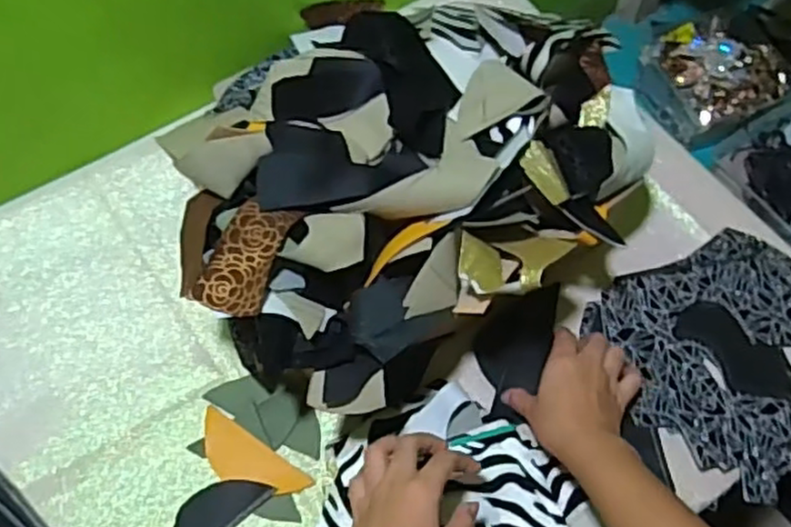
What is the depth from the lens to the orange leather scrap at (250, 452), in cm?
59.7
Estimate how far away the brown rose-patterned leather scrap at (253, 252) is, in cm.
51.1
